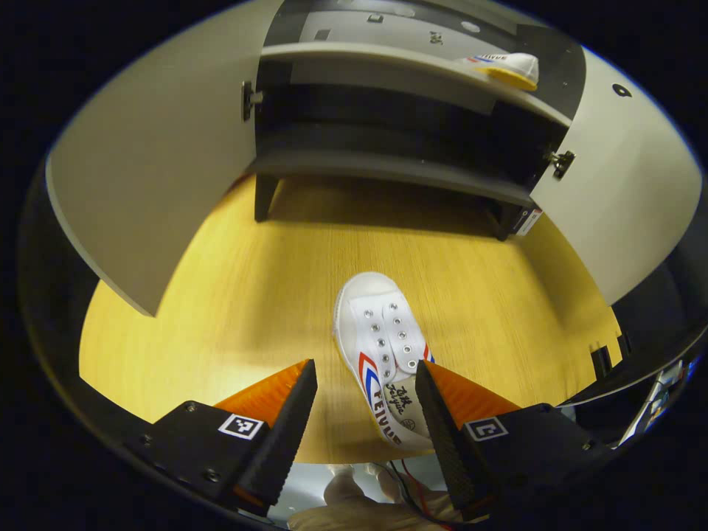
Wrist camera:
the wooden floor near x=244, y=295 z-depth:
11.2 inches.
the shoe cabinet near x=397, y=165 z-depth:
12.0 inches.
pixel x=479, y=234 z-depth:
15.9 inches.
